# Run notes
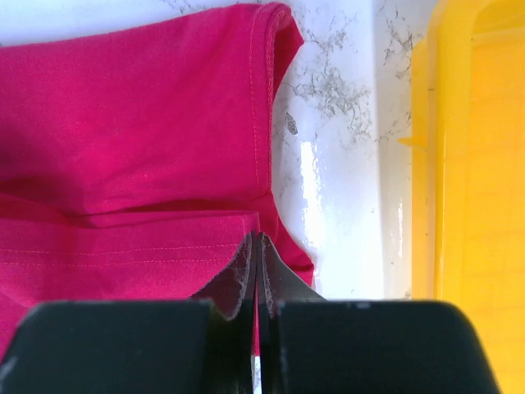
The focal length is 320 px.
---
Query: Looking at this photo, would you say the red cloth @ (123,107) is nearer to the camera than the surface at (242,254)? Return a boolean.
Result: false
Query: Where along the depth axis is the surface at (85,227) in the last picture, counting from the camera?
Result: 7.5 in
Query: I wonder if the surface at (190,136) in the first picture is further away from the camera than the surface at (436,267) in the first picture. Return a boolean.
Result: true
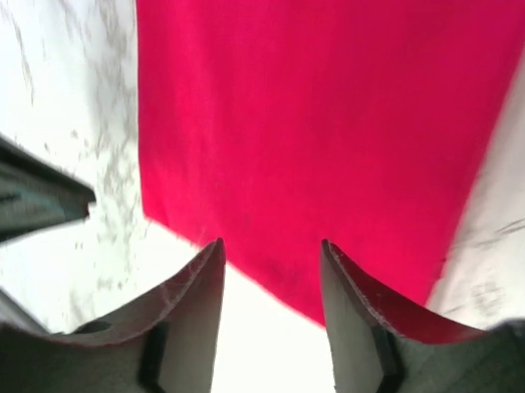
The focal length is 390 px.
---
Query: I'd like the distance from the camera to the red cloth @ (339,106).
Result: 8.0 in
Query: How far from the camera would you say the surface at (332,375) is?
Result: 10.6 in
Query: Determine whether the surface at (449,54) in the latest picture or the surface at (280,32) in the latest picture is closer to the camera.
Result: the surface at (449,54) in the latest picture
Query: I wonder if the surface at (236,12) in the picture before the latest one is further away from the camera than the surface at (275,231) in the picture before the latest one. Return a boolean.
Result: false
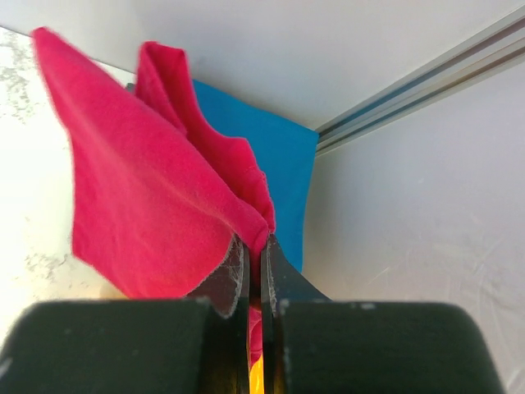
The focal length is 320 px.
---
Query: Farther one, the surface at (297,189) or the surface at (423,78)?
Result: the surface at (297,189)
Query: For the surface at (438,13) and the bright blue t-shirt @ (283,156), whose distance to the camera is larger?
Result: the bright blue t-shirt @ (283,156)
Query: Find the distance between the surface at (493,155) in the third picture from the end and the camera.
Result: 7.2 in
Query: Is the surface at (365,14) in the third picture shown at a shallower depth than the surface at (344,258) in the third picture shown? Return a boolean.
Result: true
